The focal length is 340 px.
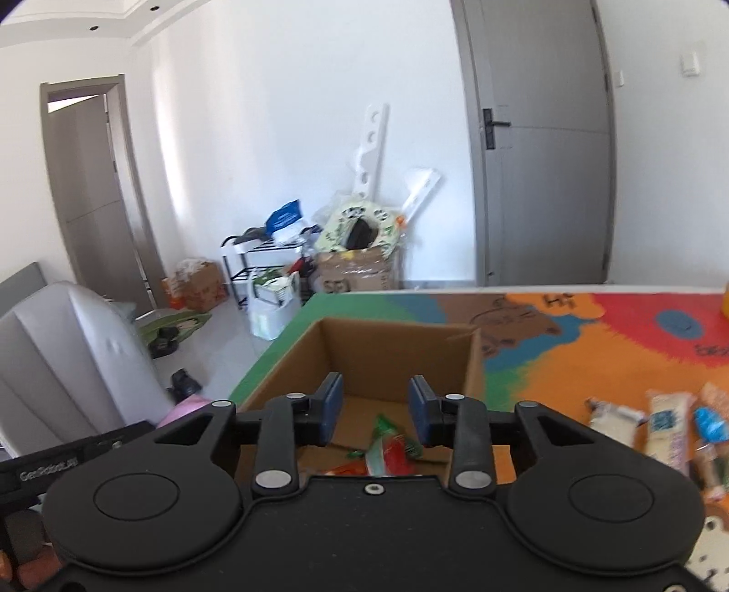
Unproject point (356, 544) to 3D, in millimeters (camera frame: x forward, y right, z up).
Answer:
(42, -3, -37)

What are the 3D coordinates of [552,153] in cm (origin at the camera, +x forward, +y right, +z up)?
(153.3, 95.5, 79.8)

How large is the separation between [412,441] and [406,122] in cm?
175.0

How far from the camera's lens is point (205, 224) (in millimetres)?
2262

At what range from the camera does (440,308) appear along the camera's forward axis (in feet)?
1.714

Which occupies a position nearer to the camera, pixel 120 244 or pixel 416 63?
pixel 416 63

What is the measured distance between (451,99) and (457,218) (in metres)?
0.670

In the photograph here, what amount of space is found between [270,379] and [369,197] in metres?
1.655

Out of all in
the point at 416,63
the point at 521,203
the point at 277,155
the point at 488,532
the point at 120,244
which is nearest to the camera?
the point at 488,532

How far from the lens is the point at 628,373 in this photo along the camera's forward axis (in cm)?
31.7

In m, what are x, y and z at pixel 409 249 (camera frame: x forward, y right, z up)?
(1.987, 0.202, 0.307)

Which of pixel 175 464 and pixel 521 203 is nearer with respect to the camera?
pixel 175 464

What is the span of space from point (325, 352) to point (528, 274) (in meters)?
1.837

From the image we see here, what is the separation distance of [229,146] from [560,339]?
2223 millimetres

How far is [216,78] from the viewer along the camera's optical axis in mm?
1710

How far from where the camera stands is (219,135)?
1907 mm

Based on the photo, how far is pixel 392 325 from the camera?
0.979 feet

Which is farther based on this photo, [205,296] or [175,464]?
[205,296]

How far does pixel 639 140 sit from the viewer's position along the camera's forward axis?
112.6 cm

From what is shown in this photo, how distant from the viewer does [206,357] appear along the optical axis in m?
1.799

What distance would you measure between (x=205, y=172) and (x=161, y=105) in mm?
724

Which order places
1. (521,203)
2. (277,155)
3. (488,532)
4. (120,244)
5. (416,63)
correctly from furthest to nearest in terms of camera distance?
(120,244) → (277,155) → (521,203) → (416,63) → (488,532)

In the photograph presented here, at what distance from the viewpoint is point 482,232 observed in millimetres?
1840
